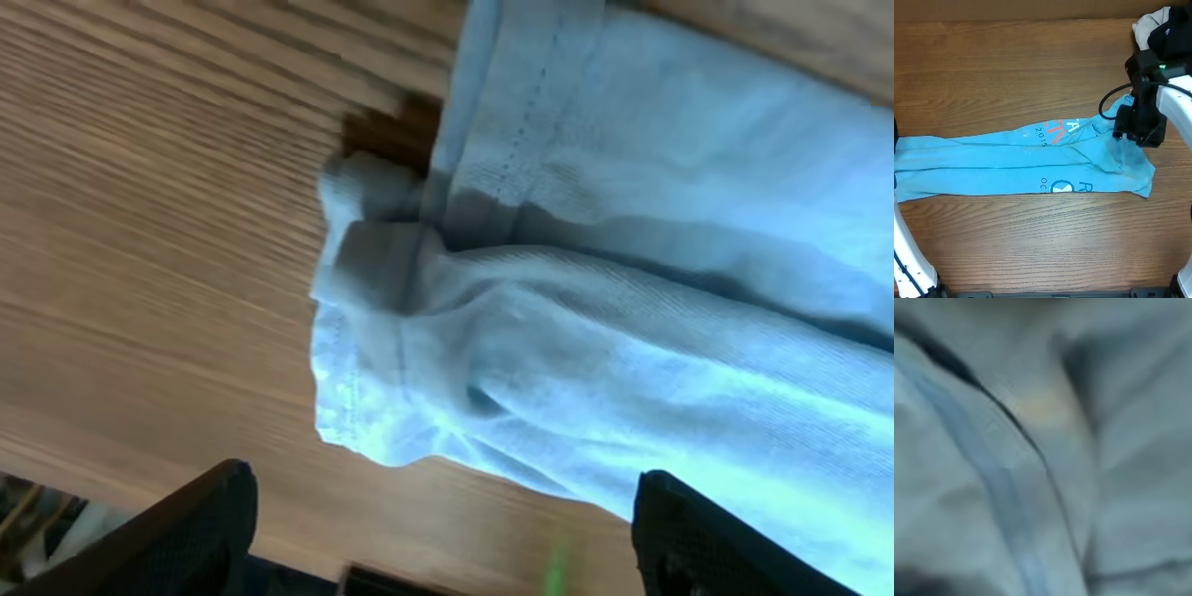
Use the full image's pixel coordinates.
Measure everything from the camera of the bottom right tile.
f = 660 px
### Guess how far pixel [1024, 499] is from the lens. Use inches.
5.7

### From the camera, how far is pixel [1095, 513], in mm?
166

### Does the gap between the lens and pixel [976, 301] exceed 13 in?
Nope.

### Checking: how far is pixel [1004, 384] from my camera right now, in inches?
5.4

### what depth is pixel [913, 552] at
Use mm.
150

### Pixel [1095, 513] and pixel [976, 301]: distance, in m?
0.061

